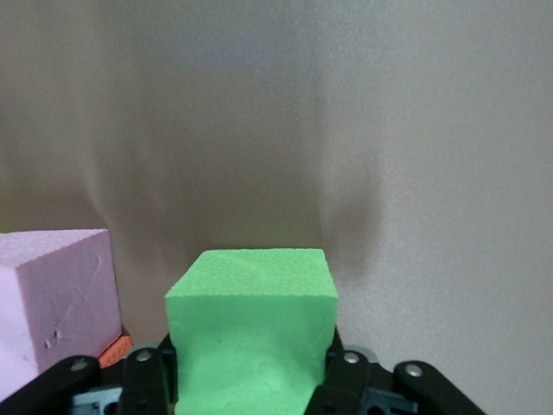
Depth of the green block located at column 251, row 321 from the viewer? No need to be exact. About 4 inches.
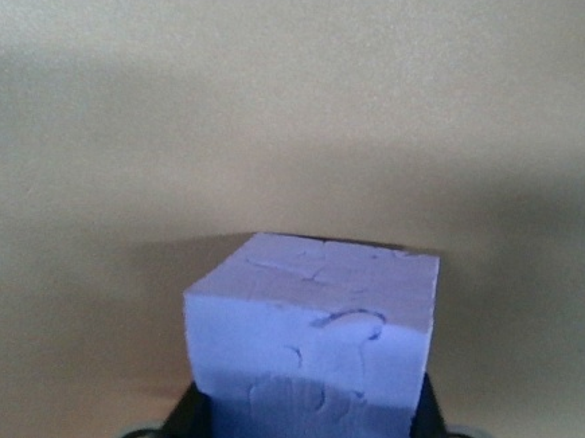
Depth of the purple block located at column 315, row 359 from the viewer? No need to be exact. About 5 inches.
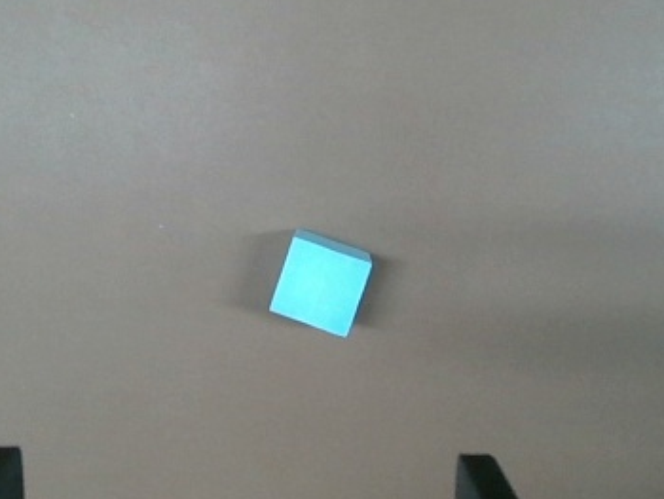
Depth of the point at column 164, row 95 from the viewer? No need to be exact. About 23 inches.
